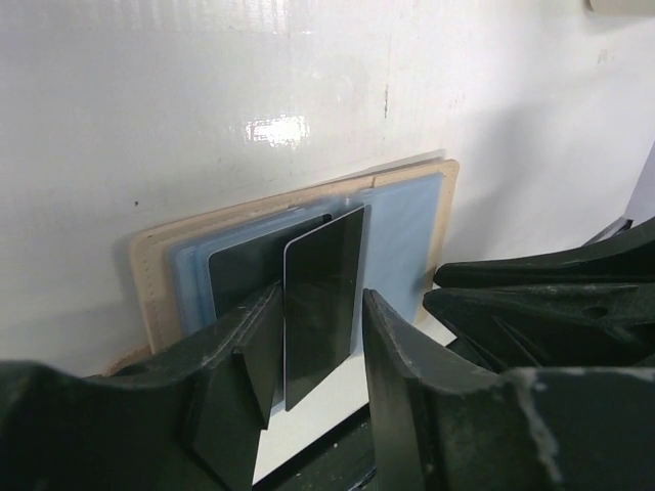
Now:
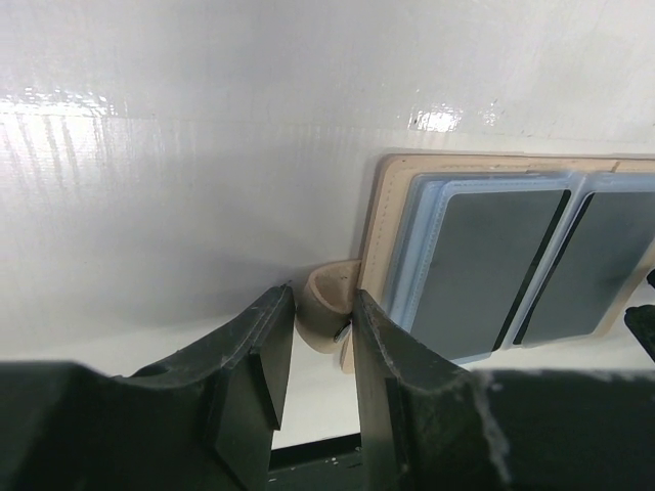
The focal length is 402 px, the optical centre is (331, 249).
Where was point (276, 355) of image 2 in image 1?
on the gripper
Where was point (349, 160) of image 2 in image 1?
[81, 260]
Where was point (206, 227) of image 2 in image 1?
out of view
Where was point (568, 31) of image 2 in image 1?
[270, 80]
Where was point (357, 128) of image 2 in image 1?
[75, 227]
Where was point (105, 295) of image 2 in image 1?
out of view
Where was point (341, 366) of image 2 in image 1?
hidden
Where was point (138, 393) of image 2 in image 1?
on the gripper
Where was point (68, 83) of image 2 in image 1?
out of view
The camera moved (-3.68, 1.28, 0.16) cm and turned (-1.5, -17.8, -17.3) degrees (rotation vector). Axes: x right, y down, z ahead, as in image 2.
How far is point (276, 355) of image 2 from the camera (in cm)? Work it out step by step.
Same point in image 1: it moves with the camera, so can't triangulate
Estimated depth ~ 11.7 cm
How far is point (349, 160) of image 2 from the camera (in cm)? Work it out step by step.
Same point in image 1: (81, 260)
Lens distortion: small
With the camera's turn undone = (81, 260) rotated by (1.5, 17.8, 17.3) degrees = (237, 200)
Shift in x = 237 - 349 = -112 px
Pixels from centre = 237 - 331 = -94 px
Depth = (focal length * move right - pixels from centre * move ahead) / shift = (402 * (-3.68) - (-94) * 0.16) / (-112) = (-1479.36 - (-15.04)) / (-112) = -1464.32 / (-112) = 13.1 cm
